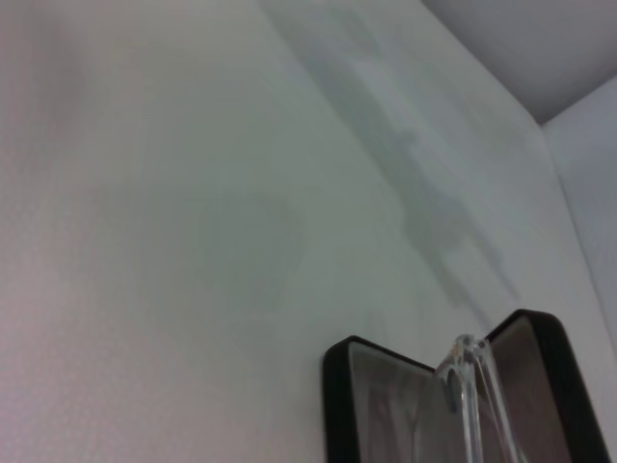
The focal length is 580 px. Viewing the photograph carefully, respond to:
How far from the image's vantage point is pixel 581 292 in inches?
20.13

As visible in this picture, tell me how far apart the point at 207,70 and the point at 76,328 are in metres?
0.16

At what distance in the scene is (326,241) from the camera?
29.3cm

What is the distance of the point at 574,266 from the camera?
0.53m

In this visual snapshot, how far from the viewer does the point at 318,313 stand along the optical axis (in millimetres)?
263

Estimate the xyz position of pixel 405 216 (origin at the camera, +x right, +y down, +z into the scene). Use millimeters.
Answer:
(56, -11, 360)

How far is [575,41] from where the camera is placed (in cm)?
62.5

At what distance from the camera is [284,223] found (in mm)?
277

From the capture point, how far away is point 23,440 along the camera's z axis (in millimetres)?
164

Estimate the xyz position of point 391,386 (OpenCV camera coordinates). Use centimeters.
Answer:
(3.3, 6.5, 24.9)

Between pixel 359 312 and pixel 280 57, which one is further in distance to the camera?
pixel 280 57

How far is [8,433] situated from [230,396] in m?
0.07

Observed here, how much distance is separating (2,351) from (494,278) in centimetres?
31.5

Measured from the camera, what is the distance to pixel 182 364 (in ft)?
0.68

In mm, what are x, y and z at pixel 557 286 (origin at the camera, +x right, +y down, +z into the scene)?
(197, 43, 478)

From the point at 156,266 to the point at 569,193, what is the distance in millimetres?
503

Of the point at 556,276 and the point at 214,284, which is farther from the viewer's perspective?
the point at 556,276

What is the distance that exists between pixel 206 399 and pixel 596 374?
1.160ft

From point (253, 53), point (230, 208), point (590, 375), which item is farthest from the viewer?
point (590, 375)

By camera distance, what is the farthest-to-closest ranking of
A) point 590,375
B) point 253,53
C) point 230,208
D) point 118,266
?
point 590,375, point 253,53, point 230,208, point 118,266

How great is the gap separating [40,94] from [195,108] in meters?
0.07

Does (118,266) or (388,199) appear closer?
(118,266)

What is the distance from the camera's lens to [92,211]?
21.1 centimetres
